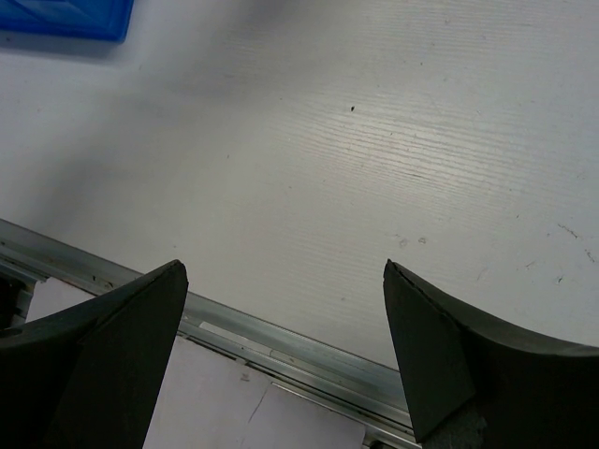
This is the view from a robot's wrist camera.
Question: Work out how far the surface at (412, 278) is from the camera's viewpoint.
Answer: The surface at (412, 278) has a depth from the camera of 122 millimetres.

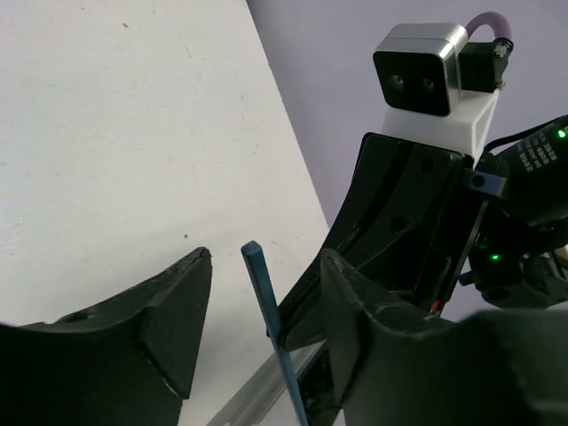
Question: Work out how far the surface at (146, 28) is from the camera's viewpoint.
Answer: The surface at (146, 28) has a depth from the camera of 474 millimetres.

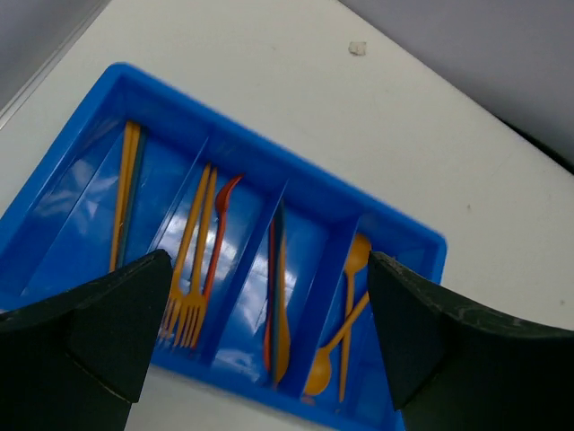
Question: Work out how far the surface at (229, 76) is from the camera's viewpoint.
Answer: The surface at (229, 76) has a depth from the camera of 401 millimetres.

